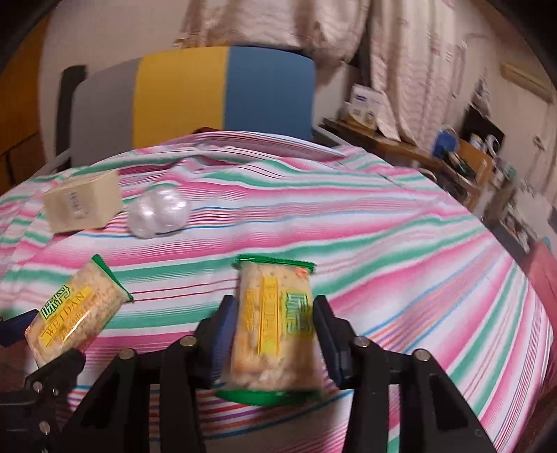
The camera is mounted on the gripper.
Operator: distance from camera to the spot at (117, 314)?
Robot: Looks like 119 millimetres.
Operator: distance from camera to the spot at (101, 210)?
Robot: Looks like 161 millimetres.
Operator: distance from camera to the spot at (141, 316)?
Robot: Looks like 124 millimetres.
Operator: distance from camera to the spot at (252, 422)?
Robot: Looks like 84 millimetres.
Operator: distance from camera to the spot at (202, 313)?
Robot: Looks like 136 millimetres.
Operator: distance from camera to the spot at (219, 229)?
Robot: Looks like 208 millimetres.
